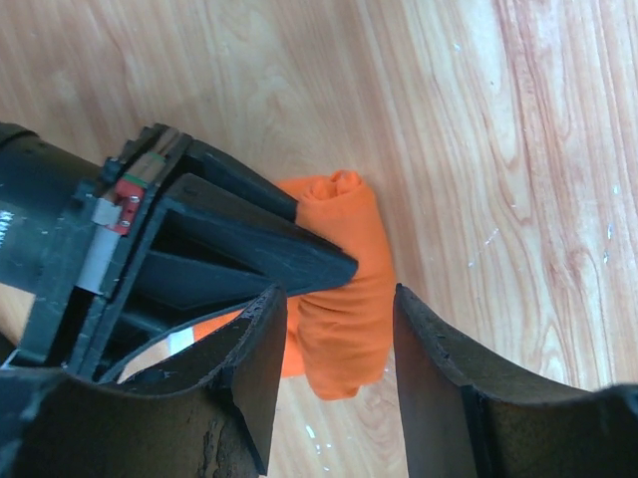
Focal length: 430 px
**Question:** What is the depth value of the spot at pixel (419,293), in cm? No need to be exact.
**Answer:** 20 cm

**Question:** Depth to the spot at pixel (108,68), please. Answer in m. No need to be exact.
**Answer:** 0.24 m

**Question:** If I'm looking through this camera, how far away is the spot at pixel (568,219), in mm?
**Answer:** 170 mm

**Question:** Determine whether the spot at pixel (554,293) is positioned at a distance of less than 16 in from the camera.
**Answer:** yes

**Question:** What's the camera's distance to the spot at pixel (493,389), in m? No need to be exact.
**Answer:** 0.07 m

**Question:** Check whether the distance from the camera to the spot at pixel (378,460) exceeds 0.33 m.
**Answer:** no

